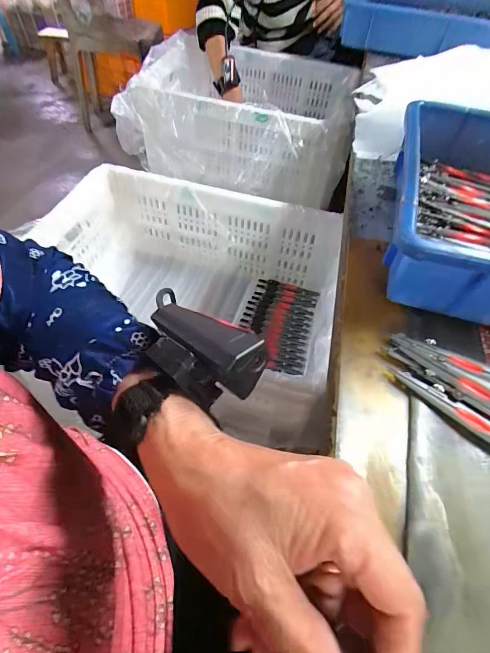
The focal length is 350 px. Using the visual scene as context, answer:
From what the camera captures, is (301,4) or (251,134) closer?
(251,134)

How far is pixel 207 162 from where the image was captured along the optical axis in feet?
2.73

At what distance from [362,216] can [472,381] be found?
0.717 feet

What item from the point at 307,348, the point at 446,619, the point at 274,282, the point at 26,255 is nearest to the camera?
the point at 446,619

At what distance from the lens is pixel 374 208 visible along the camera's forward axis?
0.41 m

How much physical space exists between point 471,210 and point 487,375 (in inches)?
8.12

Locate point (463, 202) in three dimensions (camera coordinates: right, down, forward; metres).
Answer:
(0.237, -0.135, 0.380)

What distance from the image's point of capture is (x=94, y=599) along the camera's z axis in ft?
0.66

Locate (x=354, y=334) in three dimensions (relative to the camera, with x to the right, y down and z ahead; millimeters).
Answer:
(93, 7, 297)

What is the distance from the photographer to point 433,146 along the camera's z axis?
42.1cm

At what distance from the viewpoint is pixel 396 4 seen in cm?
68.1

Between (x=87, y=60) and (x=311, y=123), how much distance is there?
1.54m

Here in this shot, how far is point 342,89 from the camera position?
93.4 cm

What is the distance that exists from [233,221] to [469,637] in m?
0.60

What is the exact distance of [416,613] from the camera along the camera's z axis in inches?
4.79

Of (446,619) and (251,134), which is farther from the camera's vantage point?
(251,134)

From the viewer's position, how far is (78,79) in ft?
5.96

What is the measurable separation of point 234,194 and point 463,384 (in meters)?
0.48

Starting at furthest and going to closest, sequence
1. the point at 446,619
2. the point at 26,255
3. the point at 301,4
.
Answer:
the point at 301,4 > the point at 26,255 > the point at 446,619

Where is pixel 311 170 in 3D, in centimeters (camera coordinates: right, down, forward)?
(14.9, -35.2, 78.6)

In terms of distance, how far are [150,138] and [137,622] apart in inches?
35.06

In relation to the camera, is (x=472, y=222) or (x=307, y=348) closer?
(x=472, y=222)

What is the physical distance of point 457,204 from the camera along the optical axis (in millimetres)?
380
